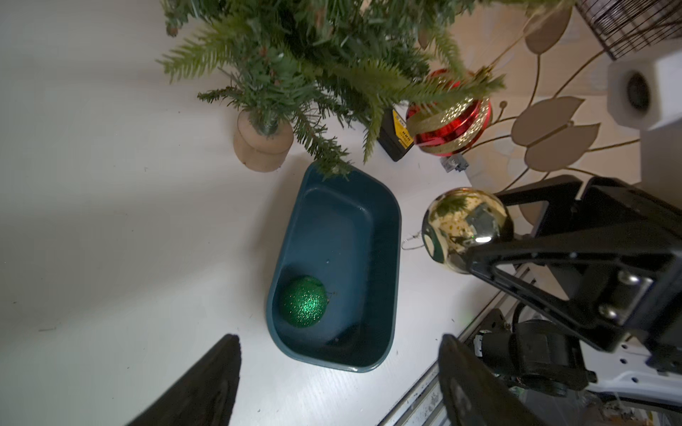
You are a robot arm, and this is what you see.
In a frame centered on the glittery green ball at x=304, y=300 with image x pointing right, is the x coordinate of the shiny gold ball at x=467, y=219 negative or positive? positive
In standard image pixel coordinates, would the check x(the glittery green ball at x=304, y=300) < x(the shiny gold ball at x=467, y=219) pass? yes
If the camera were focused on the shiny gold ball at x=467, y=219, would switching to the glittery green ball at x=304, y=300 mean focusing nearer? no
